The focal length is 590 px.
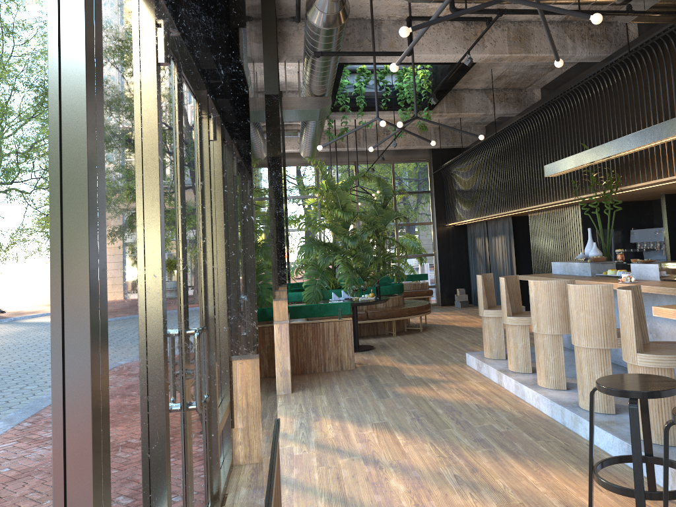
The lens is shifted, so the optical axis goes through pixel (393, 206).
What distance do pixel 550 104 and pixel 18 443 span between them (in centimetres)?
824

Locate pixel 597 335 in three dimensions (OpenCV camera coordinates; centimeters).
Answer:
(154, 98, 443)

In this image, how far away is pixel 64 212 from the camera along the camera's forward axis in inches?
54.9

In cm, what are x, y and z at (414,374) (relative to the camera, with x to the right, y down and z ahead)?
(24, 197, 688)

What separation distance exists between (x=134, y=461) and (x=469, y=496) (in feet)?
8.24

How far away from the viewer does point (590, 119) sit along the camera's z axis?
7.63m

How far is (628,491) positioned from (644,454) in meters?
0.51

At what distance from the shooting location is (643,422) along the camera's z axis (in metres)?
3.29

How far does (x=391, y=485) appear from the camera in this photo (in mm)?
3661

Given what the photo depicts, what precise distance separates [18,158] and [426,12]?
267 inches

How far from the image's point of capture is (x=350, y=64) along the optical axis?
804 centimetres

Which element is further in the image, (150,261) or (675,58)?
(675,58)

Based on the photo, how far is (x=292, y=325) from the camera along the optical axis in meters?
7.33

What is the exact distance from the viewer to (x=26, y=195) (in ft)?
3.98

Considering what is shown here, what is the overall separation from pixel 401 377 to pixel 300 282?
767 centimetres

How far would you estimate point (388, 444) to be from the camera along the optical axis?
14.6ft

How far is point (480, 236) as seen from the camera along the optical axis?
1380 centimetres

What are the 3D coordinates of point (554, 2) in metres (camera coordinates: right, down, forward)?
(1.39, -1.77, 5.09)

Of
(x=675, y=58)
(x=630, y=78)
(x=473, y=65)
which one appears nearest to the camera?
(x=675, y=58)

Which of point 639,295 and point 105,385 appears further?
point 639,295

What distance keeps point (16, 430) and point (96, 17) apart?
3.26 feet

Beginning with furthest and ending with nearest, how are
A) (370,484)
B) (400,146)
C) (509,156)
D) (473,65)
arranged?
(400,146), (509,156), (473,65), (370,484)

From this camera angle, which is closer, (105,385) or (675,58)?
(105,385)
